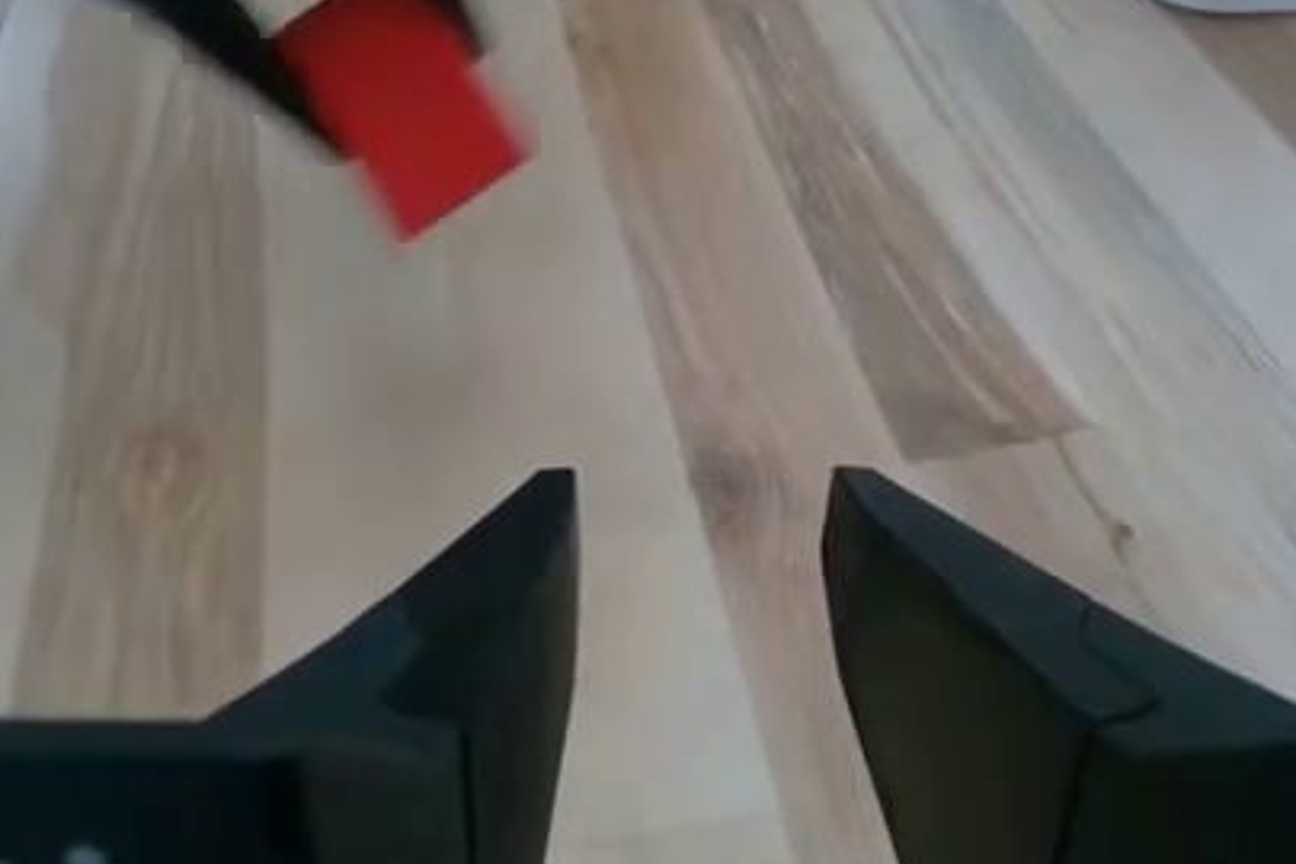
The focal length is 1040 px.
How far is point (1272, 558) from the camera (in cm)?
19.6
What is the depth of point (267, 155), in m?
0.293
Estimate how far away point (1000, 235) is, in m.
0.255
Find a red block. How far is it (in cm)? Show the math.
Position in the image: (376, 56)
Endpoints: (334, 140), (464, 52)
Span in the image = √((464 − 334)² + (140 − 52)²) = 157 px
True span ≈ 2.9 cm
Depth = focal length × true span / span in the image = 1040 × 2.9 / 157 = 19.2 cm
